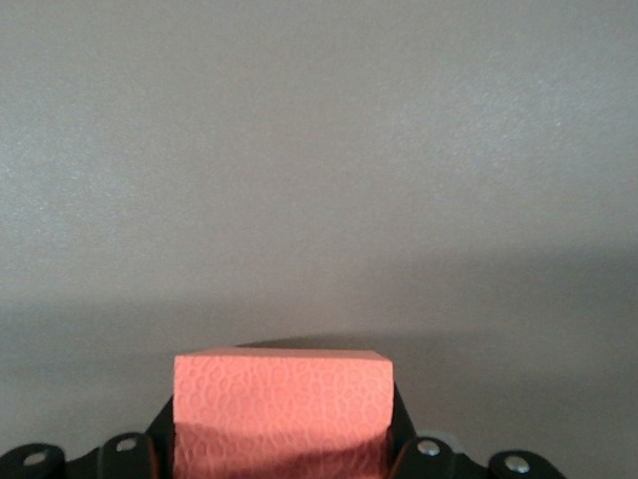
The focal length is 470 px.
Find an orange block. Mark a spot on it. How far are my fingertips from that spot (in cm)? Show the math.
Where the fingertips would meet: at (289, 415), depth ≈ 16.4 cm
Orange block: at (282, 430), depth ≈ 12.5 cm
Forward = object depth - fingertip depth = 12.5 - 16.4 = -3.9 cm
Right of the fingertips ≈ 0.0 cm
Down from the fingertips ≈ -1.1 cm
Total distance = √(forward² + right² + down²) = √((-3.9)² + 0.0² + (-1.1)²) = 4.1 cm
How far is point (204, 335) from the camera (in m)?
0.189
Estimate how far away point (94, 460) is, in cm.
11.4
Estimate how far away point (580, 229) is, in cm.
18.7
